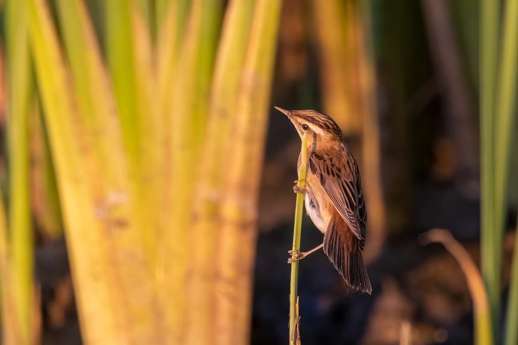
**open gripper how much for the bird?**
3.3 cm, roughly.

